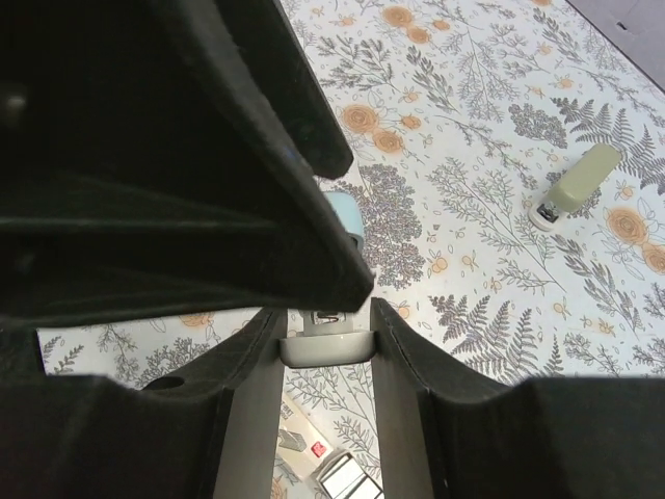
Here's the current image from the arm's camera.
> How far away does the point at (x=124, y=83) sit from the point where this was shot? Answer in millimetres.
Somewhere near 60 millimeters.
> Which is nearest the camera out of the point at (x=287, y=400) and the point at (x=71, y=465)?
That would be the point at (x=71, y=465).
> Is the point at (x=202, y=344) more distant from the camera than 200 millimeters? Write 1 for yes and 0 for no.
1
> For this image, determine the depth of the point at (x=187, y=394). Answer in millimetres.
The camera is 64 millimeters from the point at (x=187, y=394).
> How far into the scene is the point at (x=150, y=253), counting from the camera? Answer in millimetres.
84 millimeters.
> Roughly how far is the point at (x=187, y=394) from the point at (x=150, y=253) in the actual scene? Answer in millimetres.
About 33 millimeters, straight-line.
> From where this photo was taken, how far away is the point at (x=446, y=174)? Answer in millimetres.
Around 407 millimeters.
